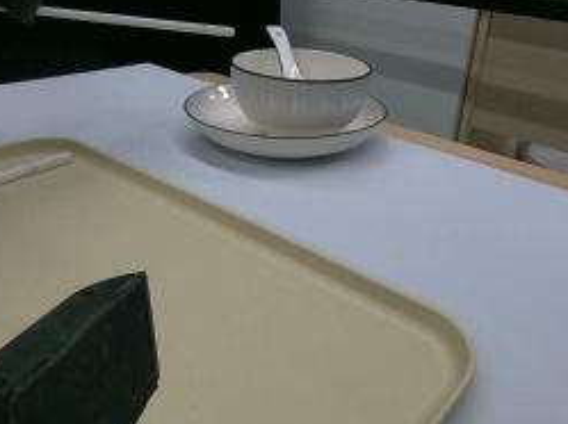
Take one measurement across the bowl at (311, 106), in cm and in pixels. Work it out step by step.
Real size ≈ 10.3 cm
Edge pixels: (236, 91), (368, 91)
Size in pixels = 368 − 236 = 132 px
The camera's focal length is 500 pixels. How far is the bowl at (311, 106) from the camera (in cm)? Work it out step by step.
Depth = focal length × real size ÷ size in pixels = 500 × 10.3 ÷ 132 = 39.0 cm
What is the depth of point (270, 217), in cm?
32.9
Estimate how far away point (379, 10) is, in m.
1.513
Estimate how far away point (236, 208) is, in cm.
33.9
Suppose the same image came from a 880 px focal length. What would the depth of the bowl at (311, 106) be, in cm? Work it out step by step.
Depth = focal length × real size ÷ size in pixels = 880 × 10.3 ÷ 132 = 68.7 cm
